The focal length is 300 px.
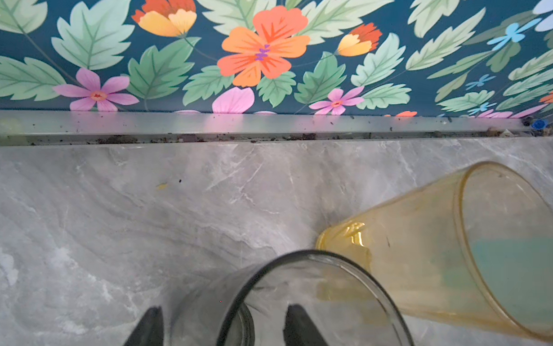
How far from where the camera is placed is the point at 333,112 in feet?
1.216

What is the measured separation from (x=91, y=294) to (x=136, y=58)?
6.22 inches

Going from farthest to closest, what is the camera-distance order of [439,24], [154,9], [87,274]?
[439,24]
[87,274]
[154,9]

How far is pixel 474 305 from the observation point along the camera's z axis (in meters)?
0.171

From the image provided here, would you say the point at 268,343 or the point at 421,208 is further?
the point at 268,343

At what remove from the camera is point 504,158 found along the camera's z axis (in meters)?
0.477

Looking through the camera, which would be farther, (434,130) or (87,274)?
(434,130)

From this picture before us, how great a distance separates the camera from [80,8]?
0.155 m

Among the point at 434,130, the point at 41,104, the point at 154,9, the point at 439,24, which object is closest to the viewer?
the point at 154,9

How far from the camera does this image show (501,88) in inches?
16.87

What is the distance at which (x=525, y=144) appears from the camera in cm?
51.3

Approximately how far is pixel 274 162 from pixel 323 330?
0.160 m

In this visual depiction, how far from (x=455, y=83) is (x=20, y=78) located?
1.414 ft

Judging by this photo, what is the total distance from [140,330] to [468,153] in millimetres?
466

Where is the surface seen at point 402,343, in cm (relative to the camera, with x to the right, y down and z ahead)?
(4.7, 6.1, 13.1)

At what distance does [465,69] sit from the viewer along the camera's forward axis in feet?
1.168

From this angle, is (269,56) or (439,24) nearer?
(269,56)

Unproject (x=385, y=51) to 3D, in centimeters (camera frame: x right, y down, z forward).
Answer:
(9.4, -10.2, 28.1)

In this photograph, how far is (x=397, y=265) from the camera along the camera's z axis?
0.673 feet

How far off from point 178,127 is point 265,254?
135 mm

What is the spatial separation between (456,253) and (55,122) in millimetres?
286

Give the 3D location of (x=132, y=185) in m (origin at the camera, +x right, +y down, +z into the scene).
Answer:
(-0.115, 0.009, 0.226)

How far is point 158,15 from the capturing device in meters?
0.175
